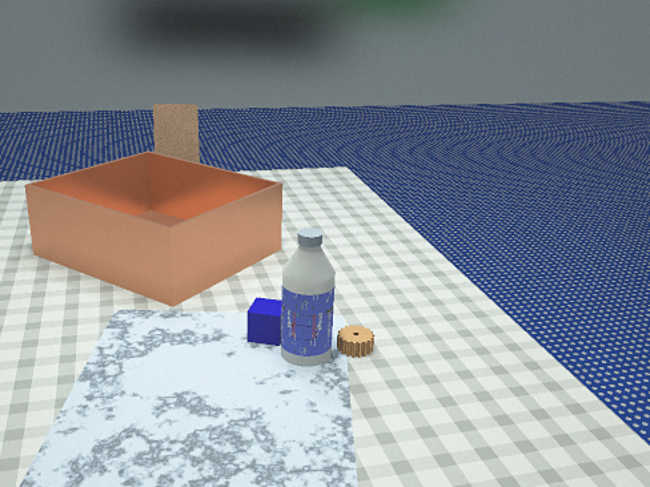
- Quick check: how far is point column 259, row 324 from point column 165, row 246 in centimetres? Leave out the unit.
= 18
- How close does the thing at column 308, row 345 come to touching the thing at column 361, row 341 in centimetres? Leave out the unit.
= 1
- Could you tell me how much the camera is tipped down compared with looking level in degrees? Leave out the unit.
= 22
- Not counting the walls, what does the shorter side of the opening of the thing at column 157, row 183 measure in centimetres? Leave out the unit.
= 26
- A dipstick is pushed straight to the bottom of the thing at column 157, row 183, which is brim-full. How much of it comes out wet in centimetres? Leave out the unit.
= 11
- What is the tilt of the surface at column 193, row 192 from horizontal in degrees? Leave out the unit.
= 90
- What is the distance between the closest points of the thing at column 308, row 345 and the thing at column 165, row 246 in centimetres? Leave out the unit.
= 19
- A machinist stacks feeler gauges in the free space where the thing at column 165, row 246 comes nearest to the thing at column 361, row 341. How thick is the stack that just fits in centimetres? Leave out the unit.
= 25
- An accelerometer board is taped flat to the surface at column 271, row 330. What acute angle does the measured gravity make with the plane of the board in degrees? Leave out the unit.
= 0
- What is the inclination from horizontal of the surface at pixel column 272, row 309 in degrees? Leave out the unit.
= 2
